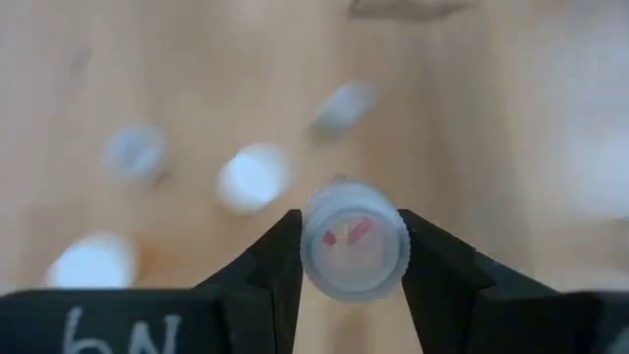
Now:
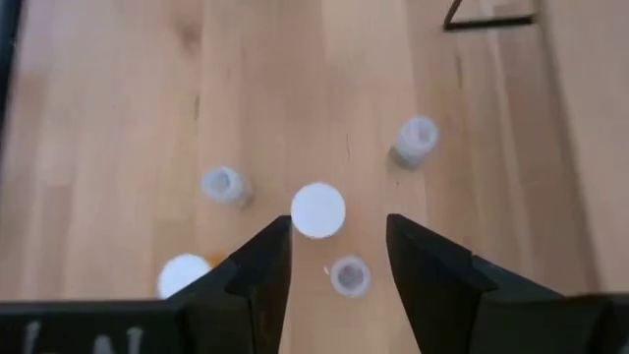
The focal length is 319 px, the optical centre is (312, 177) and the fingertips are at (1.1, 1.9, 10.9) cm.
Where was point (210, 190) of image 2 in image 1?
[115, 163]
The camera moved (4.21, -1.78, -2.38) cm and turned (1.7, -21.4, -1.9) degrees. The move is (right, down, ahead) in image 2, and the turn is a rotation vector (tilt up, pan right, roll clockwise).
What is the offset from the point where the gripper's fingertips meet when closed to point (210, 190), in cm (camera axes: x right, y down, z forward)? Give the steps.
Match in image 1: (115, 163)
Lens distortion: small
With the camera's turn undone = (115, 163) rotated by (-1.7, 21.4, 1.9) degrees = (254, 170)
Disparity in x = 254 − 210 = 44 px
Pixels from centre = 254 − 312 = -58 px
Depth = (focal length × move right − pixels from centre × move ahead) / disparity = (319 × 4.21 − (-58) × (-2.38)) / 44 = (1342.99 − 138.04) / 44 = 1204.95 / 44 = 27.4 cm
Right of the camera = (x − centre x) × depth / focal length = (210 − 312) × 27.4 / 319 = -8.8 cm
Down from the camera = (y − centre y) × depth / focal length = (190 − 177) × 27.4 / 319 = 1.1 cm
Offset = (right, down, depth) − fingertips = (-8.8, 1.1, 27.4) − (1.1, 1.9, 10.9) = (-9.9, -0.8, 16.5) cm
Between the fingers? no
